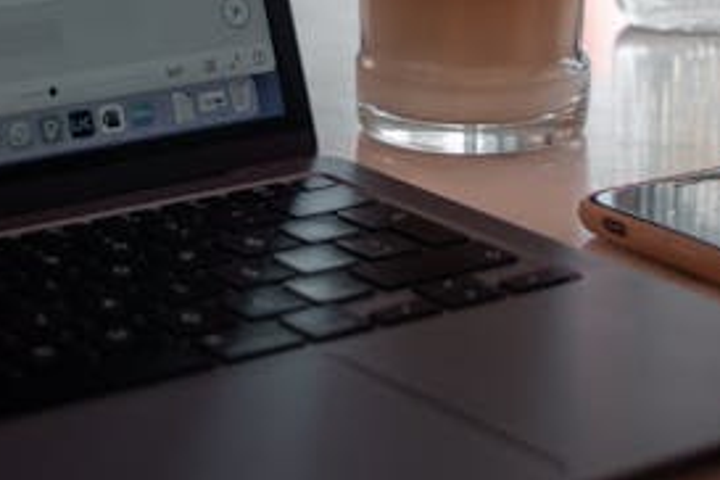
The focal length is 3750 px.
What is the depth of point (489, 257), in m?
0.906
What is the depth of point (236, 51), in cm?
100.1
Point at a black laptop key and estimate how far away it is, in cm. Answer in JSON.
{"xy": [433, 265], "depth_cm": 90.0}
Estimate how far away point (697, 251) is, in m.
0.924
